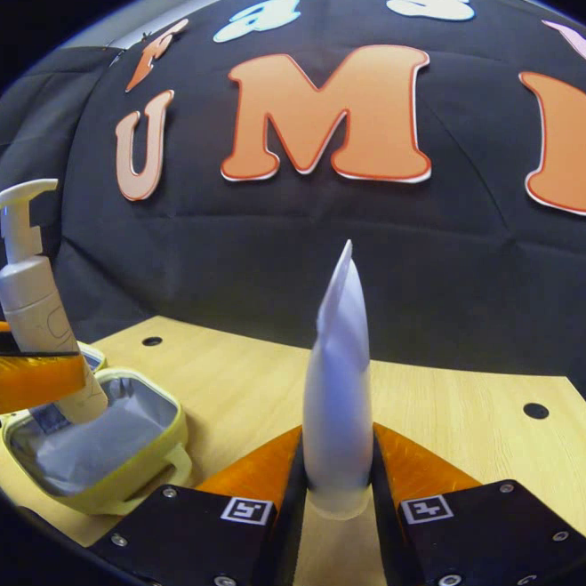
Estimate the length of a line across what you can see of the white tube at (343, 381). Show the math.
Real size ~ 2.3 cm
Opposite edges: (305, 381), (369, 381)
Apparent size = 369 - 305 = 64 px
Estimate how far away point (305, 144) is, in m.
0.39
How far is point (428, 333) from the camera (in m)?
0.51
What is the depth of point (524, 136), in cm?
29.4
